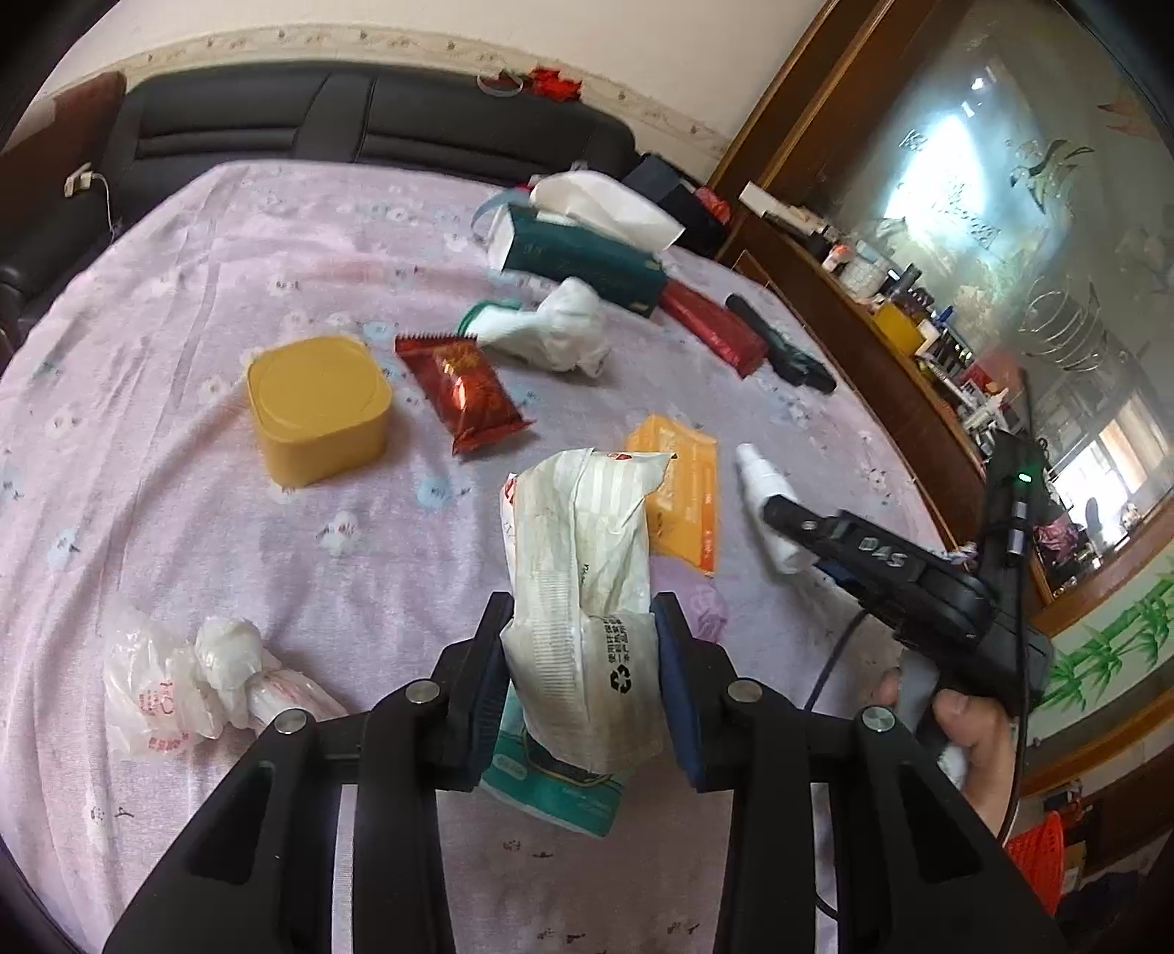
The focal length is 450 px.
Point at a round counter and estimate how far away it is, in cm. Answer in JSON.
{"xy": [219, 514], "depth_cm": 14.7}
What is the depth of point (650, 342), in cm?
35.3
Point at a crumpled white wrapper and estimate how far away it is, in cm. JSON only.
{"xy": [587, 587], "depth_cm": 10.4}
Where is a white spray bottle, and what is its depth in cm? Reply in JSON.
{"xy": [763, 483], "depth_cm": 27.4}
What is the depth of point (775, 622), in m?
0.244
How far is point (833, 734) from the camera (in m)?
0.065
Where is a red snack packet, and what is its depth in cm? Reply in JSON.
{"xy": [465, 388], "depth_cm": 21.4}
